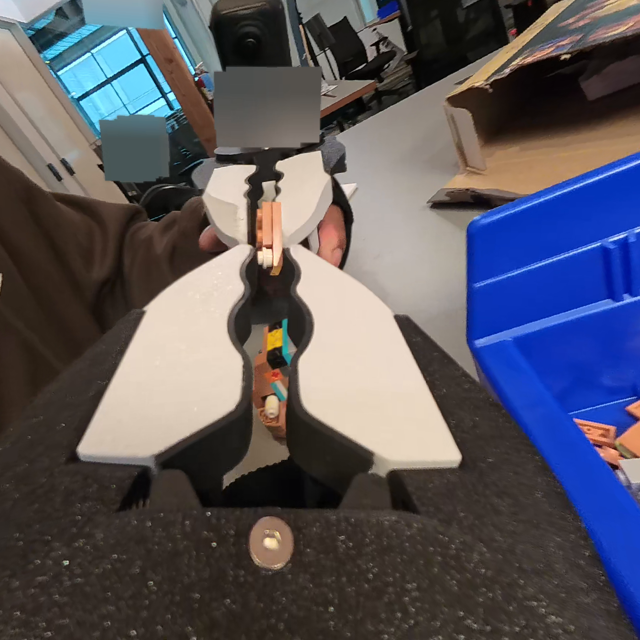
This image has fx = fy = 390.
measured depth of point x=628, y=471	14.8 centimeters.
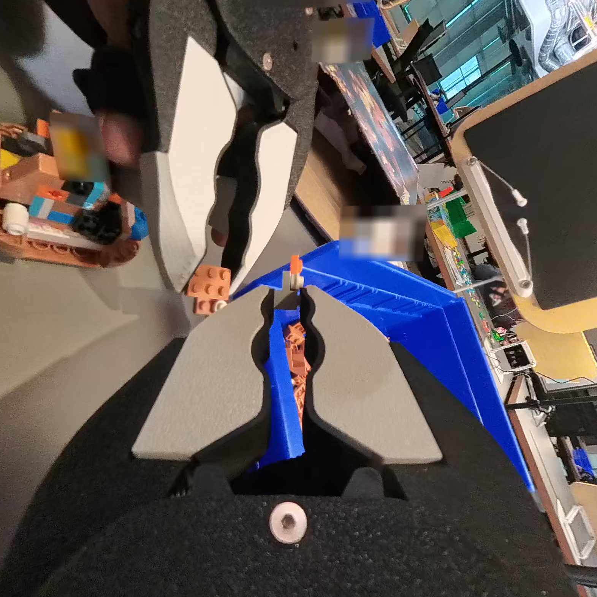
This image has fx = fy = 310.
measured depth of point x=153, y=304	18.3 centimeters.
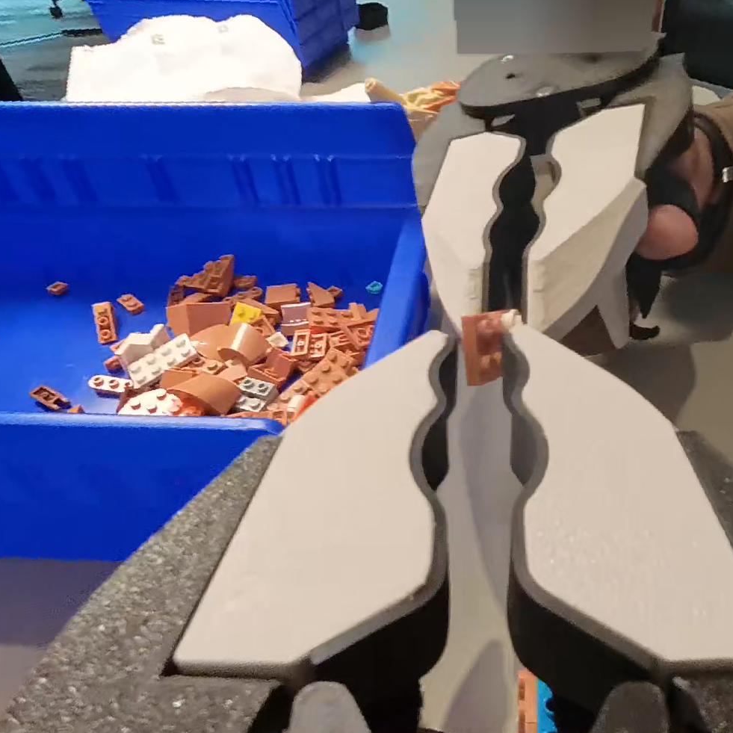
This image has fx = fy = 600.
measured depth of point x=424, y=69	84.1 centimeters.
